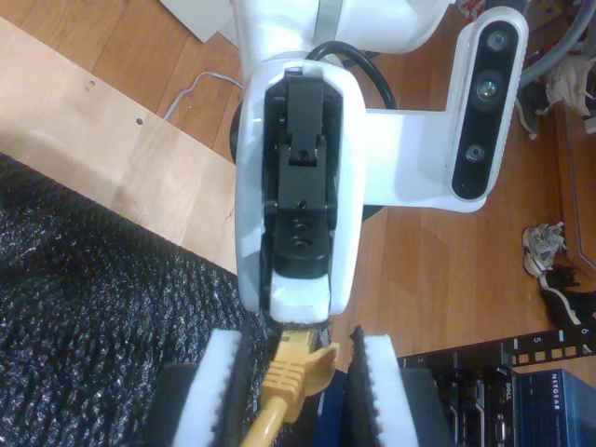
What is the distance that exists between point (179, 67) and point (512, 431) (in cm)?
162.4

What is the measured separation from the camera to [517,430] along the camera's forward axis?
1.650 feet

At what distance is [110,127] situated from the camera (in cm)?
62.7

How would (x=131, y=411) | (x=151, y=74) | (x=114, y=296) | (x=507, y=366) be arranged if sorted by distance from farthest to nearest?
(x=151, y=74) > (x=507, y=366) > (x=114, y=296) > (x=131, y=411)

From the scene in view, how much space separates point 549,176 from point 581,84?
63.2 cm

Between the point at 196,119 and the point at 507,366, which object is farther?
the point at 196,119

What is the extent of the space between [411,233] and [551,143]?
1769 millimetres

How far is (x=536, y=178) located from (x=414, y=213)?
1.277 meters

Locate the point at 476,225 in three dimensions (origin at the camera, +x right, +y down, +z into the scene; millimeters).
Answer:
(803, 20, 2668)

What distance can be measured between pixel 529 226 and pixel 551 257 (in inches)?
7.67

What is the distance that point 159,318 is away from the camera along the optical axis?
48.7 centimetres

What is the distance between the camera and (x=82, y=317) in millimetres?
445

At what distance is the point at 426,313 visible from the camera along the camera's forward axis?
2.210 meters

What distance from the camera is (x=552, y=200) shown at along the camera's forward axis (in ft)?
10.891

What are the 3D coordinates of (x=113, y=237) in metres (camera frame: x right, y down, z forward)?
(-0.161, 0.014, 0.479)

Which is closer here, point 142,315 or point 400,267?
point 142,315

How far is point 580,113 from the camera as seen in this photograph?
11.561ft

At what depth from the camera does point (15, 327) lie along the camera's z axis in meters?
0.411

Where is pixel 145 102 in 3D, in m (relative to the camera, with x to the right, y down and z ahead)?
(-0.481, -0.359, 1.724)

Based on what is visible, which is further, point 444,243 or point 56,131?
point 444,243

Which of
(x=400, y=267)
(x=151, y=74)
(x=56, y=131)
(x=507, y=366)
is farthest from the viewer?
(x=400, y=267)

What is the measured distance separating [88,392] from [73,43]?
1.425 metres

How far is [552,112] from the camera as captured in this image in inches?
146.51
